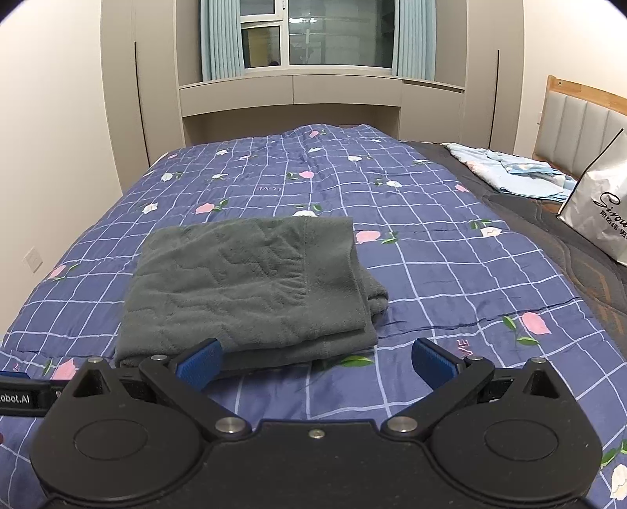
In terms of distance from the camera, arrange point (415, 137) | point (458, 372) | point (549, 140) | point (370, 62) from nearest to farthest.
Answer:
1. point (458, 372)
2. point (549, 140)
3. point (415, 137)
4. point (370, 62)

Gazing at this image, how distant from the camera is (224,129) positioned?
5.600ft

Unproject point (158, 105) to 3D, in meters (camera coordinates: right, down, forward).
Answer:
(-0.971, -0.992, 1.376)

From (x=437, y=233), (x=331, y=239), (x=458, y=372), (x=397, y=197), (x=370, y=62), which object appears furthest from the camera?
(x=370, y=62)

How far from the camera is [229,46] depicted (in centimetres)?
154.6

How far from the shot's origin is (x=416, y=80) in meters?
1.478

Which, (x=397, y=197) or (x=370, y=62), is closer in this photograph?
(x=397, y=197)

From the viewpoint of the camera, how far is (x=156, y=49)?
3.804ft

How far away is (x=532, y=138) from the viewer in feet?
5.037

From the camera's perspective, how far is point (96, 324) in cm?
30.9

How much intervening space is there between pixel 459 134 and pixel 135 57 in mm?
2168

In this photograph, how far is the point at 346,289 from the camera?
28.0 centimetres

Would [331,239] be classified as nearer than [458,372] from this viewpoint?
No

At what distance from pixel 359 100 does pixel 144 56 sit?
1.367m

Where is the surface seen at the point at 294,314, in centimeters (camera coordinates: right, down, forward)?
(-2.2, 4.0, 25.9)

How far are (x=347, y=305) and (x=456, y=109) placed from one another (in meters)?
1.930

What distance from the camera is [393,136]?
1.722 m

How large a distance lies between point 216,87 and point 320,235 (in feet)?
5.253

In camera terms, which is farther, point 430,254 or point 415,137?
point 415,137

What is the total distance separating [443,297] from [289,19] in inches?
95.91

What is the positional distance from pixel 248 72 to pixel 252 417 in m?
2.283

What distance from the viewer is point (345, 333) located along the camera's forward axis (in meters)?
0.267

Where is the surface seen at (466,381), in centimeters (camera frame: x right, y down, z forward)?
(4.2, 3.2, 7.2)
